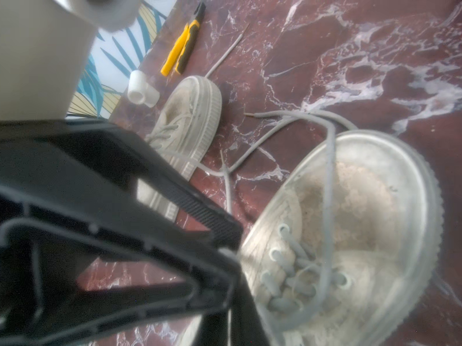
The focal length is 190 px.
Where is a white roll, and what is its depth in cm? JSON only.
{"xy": [142, 92], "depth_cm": 39.6}
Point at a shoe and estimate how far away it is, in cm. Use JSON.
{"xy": [183, 133], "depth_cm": 25.1}
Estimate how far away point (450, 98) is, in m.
0.146
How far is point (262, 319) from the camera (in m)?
0.104
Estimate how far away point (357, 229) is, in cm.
12.3
